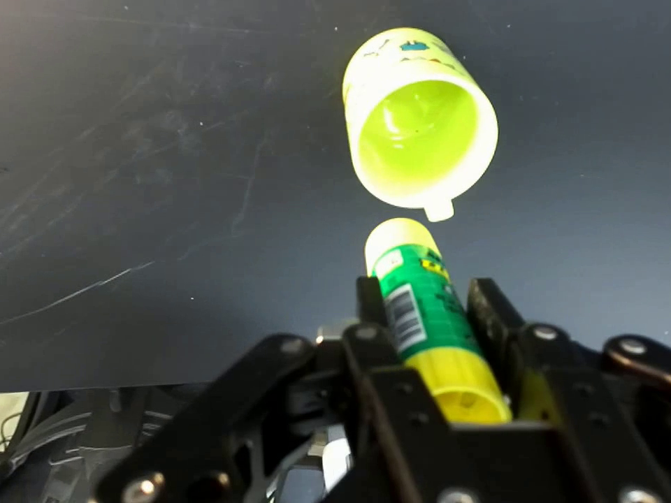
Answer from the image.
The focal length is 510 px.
Which is closer: the spot at pixel 252,330, the spot at pixel 148,242? Use a full sentence.

Between the spot at pixel 252,330 and the spot at pixel 148,242, the one more in the foreground is the spot at pixel 148,242.

Give the depth of the spot at pixel 47,96 relative to the camera. Use a full sentence.

The spot at pixel 47,96 appears at a camera distance of 14.5 inches.

Quick one: depth of the spot at pixel 131,41? Use a full sentence.

The spot at pixel 131,41 is at a depth of 13.7 inches.

Please estimate how far the spot at pixel 98,256 lies from the spot at pixel 131,41. Use a full sentence.

Measured point to point, the spot at pixel 98,256 and the spot at pixel 131,41 are 7.8 inches apart.

